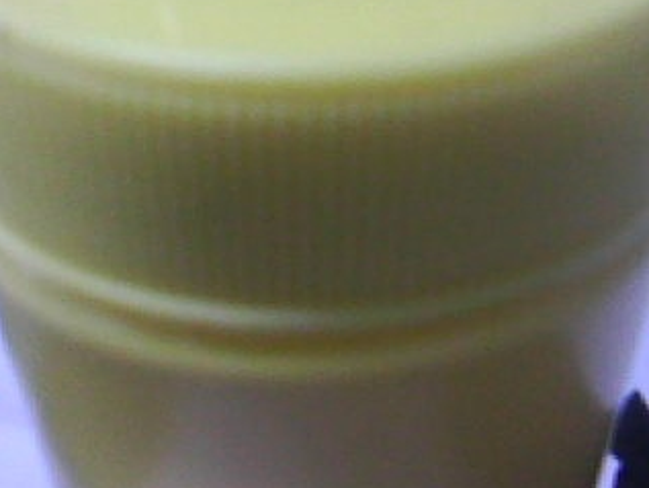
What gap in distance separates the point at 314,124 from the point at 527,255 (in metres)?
0.026

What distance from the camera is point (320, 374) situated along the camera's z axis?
8.6cm

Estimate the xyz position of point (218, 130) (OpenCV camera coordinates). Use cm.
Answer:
(-0.8, -0.8, 7.4)

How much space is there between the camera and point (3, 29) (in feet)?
0.254

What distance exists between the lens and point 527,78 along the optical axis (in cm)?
7.8

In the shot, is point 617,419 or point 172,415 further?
point 617,419

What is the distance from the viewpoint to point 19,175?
3.27 inches

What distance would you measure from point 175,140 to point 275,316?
0.71 inches

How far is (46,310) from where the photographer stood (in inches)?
3.54

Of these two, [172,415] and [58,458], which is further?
[58,458]

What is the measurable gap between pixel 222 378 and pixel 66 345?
0.052 ft

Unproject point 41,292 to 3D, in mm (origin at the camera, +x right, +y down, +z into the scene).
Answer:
(-25, 4, 89)

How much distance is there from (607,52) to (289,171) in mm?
28

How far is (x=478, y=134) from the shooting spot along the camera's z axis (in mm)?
78

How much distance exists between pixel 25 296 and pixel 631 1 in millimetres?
58

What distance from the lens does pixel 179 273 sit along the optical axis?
83 millimetres

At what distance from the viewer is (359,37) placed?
0.077m

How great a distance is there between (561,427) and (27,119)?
63 millimetres

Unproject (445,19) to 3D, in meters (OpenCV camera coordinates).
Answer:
(0.009, -0.017, 0.080)

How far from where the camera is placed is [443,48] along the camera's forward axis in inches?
3.03

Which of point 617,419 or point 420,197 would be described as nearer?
point 420,197
